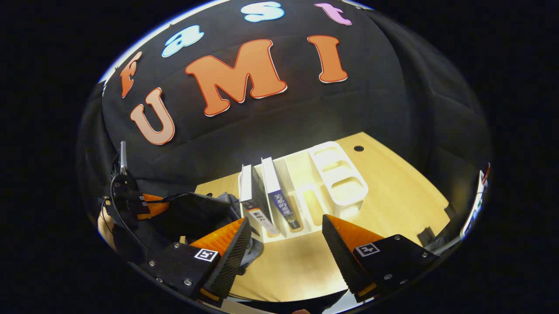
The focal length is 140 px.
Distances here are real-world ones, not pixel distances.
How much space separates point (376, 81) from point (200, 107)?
81.3 centimetres

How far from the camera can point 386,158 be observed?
0.497 meters

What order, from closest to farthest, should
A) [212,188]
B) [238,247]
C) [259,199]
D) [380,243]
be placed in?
[380,243] < [238,247] < [259,199] < [212,188]

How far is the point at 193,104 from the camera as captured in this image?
1.383 ft

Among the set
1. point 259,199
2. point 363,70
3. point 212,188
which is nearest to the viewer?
point 259,199

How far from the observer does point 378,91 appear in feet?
1.604

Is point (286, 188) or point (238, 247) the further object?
point (286, 188)

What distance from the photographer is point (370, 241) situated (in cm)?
7.4

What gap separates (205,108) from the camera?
1.475ft

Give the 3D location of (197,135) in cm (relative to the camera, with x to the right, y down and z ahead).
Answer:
(-35.9, -12.2, 52.0)

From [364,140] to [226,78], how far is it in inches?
28.38

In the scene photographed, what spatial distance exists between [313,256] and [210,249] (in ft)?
1.217

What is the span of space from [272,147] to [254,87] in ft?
1.061

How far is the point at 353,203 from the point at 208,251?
321mm

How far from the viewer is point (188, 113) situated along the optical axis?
0.440 meters

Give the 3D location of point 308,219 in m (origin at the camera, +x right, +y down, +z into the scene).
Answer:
(0.095, 0.223, 0.424)

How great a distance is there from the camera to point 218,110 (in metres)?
0.471

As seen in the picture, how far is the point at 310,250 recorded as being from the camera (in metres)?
0.330

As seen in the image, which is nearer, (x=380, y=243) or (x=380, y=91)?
(x=380, y=243)

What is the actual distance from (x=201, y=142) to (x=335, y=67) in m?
0.685

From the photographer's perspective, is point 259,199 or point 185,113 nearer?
point 259,199

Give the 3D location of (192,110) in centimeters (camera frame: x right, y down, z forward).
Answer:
(-34.6, -22.5, 43.9)

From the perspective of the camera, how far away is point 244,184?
303 mm
